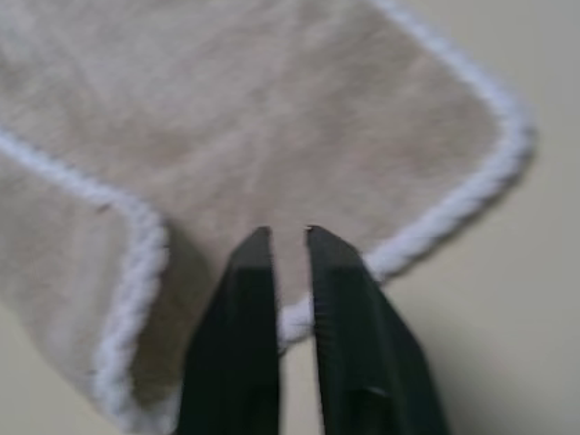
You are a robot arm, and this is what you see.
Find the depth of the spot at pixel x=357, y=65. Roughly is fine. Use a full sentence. By my estimate, the spot at pixel x=357, y=65 is 199mm from the camera.
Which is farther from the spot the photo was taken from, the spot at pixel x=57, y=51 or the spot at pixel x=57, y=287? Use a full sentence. Of the two, the spot at pixel x=57, y=51 and the spot at pixel x=57, y=287, the farther is the spot at pixel x=57, y=51.
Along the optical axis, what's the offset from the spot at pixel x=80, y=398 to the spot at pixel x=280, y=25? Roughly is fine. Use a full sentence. From the camera, the spot at pixel x=280, y=25 is more distant than the spot at pixel x=80, y=398 by 48mm.
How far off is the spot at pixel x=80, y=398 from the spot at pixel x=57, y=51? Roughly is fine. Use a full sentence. A string stretched from the spot at pixel x=57, y=51 to the spot at pixel x=80, y=398 would measure 143mm.
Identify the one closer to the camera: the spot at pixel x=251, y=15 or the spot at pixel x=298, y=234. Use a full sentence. Of the spot at pixel x=251, y=15 and the spot at pixel x=298, y=234, the shallower in depth is the spot at pixel x=298, y=234.
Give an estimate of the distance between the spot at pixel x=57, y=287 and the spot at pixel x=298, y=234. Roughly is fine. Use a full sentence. Measured in 3D, the distance from the spot at pixel x=57, y=287 to the spot at pixel x=298, y=234 is 83mm.
